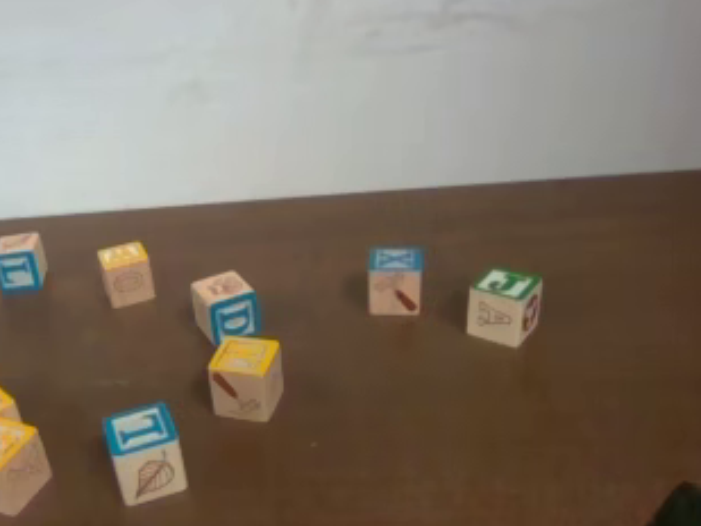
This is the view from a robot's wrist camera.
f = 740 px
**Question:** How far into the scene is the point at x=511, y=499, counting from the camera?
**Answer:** The point at x=511, y=499 sits about 33.2 cm away.

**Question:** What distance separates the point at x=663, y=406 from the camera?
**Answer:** Maybe 38.8 cm.

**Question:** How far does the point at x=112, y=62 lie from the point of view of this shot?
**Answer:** Maybe 57.1 cm.

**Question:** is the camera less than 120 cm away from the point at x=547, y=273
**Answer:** yep

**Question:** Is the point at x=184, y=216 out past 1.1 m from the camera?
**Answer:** nope

